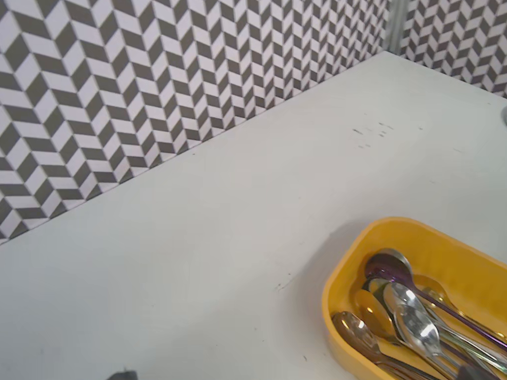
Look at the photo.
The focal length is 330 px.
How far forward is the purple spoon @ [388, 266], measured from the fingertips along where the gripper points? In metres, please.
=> about 0.226 m
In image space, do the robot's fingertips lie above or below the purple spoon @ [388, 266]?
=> below
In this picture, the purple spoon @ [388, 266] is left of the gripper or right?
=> right
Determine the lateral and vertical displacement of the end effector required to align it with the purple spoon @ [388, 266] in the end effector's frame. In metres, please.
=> right 0.127 m; down 0.152 m
